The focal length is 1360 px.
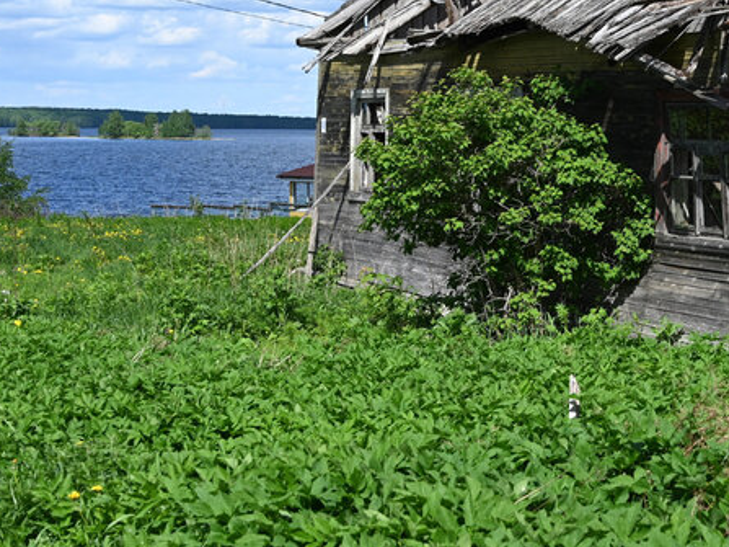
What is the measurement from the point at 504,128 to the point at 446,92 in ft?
3.12

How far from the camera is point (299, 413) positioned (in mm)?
7457

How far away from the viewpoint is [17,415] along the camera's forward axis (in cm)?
829

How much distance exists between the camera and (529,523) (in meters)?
5.06

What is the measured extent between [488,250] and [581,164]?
4.93 feet

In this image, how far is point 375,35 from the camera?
66.2 ft

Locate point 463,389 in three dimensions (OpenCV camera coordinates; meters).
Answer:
(0.62, 0.71, 8.41)

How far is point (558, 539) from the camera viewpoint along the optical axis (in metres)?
4.83

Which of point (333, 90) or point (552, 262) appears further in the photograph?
point (333, 90)

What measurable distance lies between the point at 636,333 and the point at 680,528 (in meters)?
8.00

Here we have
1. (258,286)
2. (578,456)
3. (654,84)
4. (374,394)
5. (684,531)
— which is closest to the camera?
(684,531)

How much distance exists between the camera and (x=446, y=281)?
1850 cm

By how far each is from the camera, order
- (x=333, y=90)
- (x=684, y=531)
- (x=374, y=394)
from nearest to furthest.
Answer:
(x=684, y=531), (x=374, y=394), (x=333, y=90)

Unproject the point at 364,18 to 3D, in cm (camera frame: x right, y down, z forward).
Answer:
(0, -414, 2197)

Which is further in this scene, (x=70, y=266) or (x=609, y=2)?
(x=70, y=266)

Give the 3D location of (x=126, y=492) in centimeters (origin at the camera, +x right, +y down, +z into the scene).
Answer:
(-105, 97, 634)

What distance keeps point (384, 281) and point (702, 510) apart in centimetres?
1404

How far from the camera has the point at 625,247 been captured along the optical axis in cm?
1445

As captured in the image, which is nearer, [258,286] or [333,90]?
[258,286]

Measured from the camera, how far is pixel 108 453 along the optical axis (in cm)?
725

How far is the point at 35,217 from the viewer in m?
33.8

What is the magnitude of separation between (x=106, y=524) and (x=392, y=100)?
14720 mm

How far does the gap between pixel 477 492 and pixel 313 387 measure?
3.33 meters
